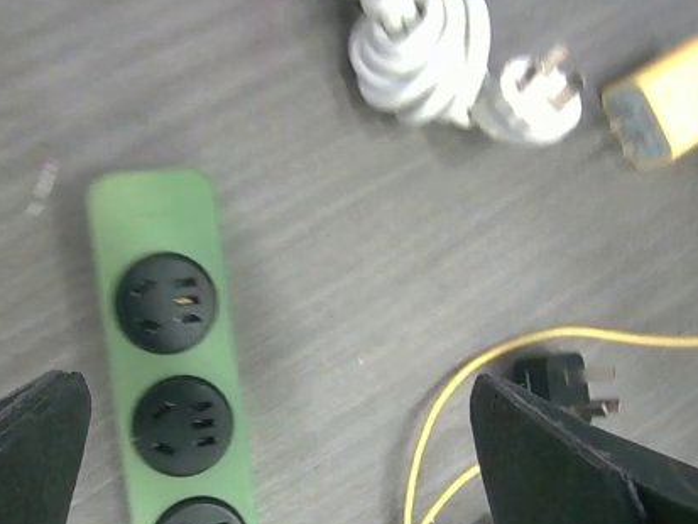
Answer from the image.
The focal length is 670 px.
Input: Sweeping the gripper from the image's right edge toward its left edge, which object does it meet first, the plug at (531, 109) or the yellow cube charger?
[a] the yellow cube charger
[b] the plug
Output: [a] the yellow cube charger
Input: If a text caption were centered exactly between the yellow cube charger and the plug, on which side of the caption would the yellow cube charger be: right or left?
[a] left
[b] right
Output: [b] right
